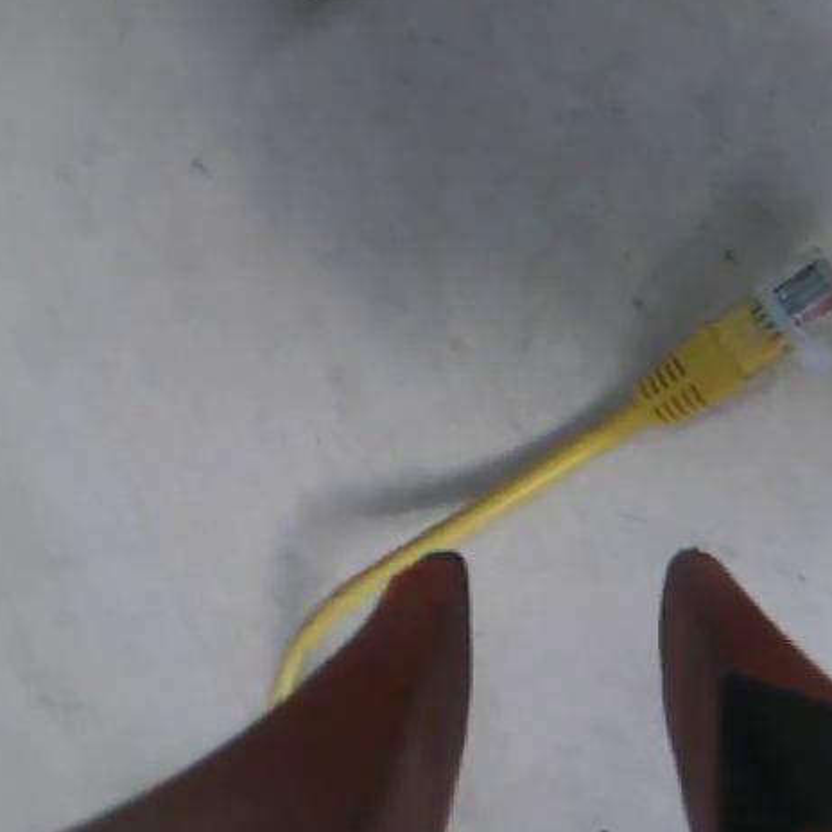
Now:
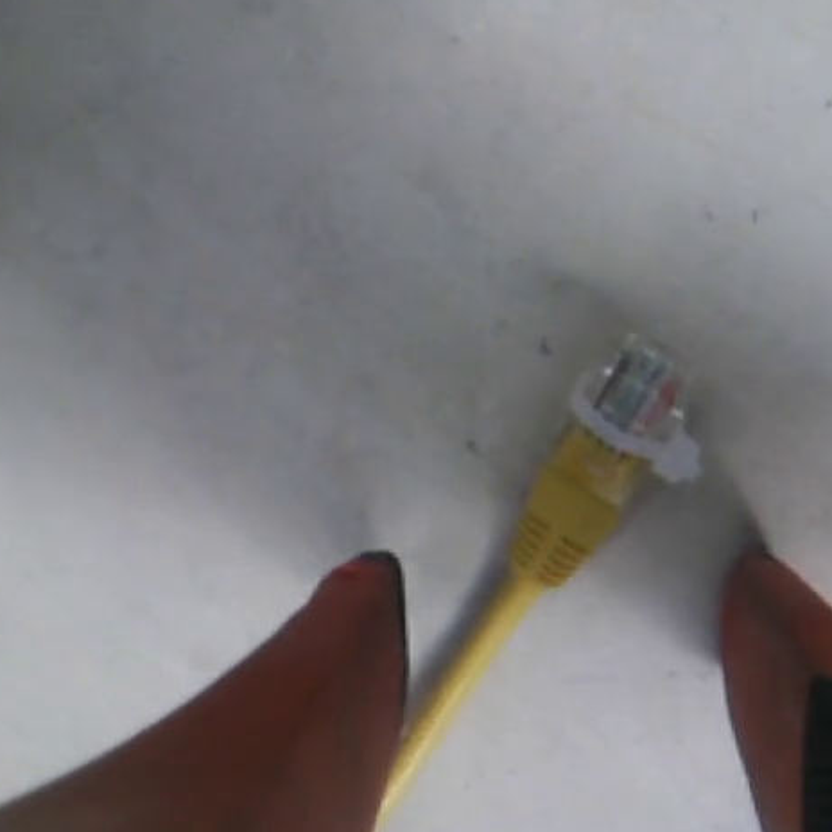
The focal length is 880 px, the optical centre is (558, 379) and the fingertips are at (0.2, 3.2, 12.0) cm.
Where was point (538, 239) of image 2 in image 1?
[760, 176]
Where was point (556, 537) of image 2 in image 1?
[686, 382]
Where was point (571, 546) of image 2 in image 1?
[694, 394]
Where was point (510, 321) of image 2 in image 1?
[710, 225]
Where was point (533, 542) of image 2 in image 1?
[665, 380]
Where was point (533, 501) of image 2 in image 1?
[683, 348]
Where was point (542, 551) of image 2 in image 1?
[669, 390]
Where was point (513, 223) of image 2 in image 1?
[748, 157]
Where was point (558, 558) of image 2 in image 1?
[679, 400]
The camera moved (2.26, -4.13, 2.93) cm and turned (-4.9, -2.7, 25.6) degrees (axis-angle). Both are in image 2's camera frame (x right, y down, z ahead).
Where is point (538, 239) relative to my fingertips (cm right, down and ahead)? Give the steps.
Match in image 1: (760, 176)
Lens distortion: small
Without the rotation = (760, 176) rotated by (4.9, 2.7, -25.6) degrees = (680, 15)
Shift in y = 15 - 239 = -224 px
Pixels from centre = 15 - 379 = -364 px
Depth = (focal length * move down - pixels from centre * move ahead) / shift = (880 * (-4.13) - (-364) * 2.93) / (-224) = (-3634.4 - (-1066.52)) / (-224) = -2567.88 / (-224) = 11.5 cm
Right of the camera = (x - centre x) * depth / focal length = (538 - 558) * 11.5 / 880 = -0.3 cm
Down from the camera = (y - centre y) * depth / focal length = (239 - 379) * 11.5 / 880 = -1.8 cm
From the fingertips = (right, down, depth) - fingertips = (-0.3, -1.8, 11.5) - (0.2, 3.2, 12.0) = (-0.5, -5.0, -0.5) cm
Between the fingers? no
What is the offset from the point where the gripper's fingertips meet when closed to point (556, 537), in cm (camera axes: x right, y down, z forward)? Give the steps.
Match in image 1: (686, 382)
Lens distortion: small
Without the rotation = (686, 382) rotated by (4.9, 2.7, -25.6) degrees = (700, 243)
Shift in y = 243 - 537 = -294 px
Pixels from centre = 243 - 379 = -136 px
Depth = (focal length * move down - pixels from centre * move ahead) / shift = (880 * (-4.13) - (-136) * 2.93) / (-294) = (-3634.4 - (-398.48)) / (-294) = -3235.92 / (-294) = 11.0 cm
Right of the camera = (x - centre x) * depth / focal length = (556 - 558) * 11.0 / 880 = 0.0 cm
Down from the camera = (y - centre y) * depth / focal length = (537 - 379) * 11.0 / 880 = 2.0 cm
From the fingertips = (right, down, depth) - fingertips = (0.0, 2.0, 11.0) - (0.2, 3.2, 12.0) = (-0.2, -1.2, -1.0) cm
Between the fingers? maybe
